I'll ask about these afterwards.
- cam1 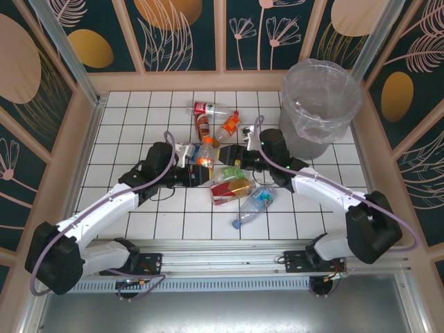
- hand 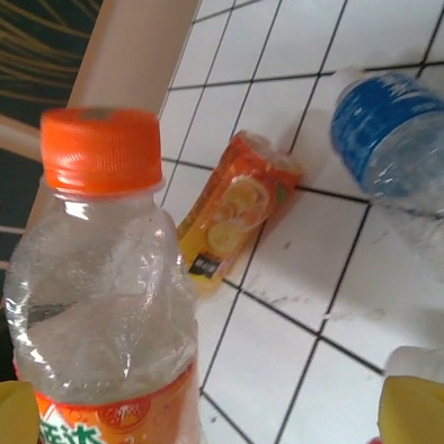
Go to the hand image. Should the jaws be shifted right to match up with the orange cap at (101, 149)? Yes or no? no
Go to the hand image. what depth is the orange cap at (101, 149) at 4.4 inches
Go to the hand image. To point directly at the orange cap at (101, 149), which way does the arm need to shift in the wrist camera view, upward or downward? up
